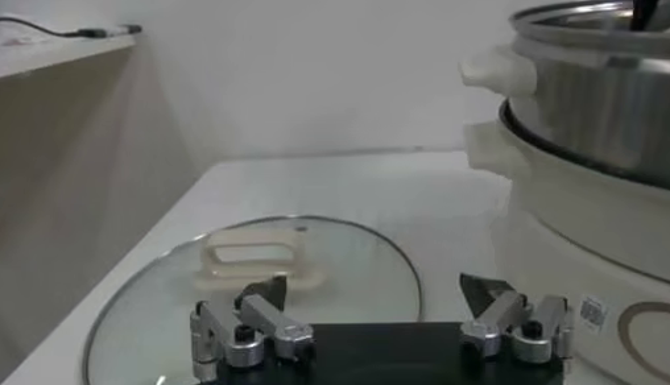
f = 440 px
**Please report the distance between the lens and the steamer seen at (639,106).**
The depth of the steamer seen at (639,106) is 20.6 centimetres.

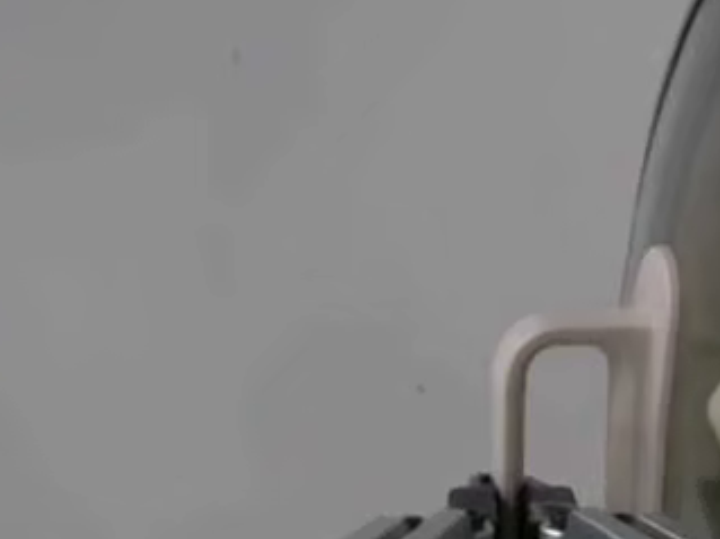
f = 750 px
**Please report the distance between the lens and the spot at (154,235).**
The depth of the spot at (154,235) is 55.1 centimetres.

